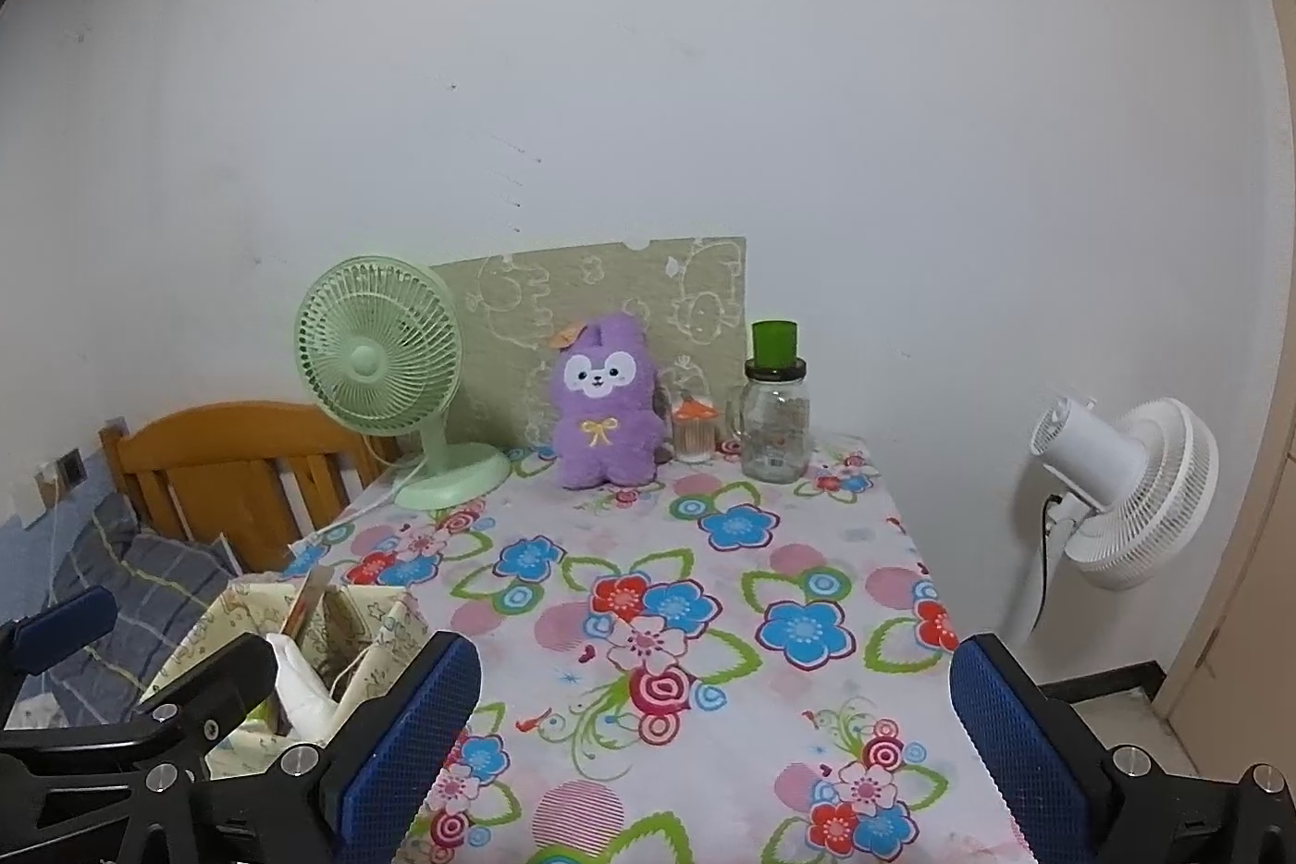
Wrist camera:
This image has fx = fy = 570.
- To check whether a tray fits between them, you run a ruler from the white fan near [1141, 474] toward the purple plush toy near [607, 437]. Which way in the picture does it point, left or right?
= left
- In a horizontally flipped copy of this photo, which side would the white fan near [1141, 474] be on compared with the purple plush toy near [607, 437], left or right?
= left
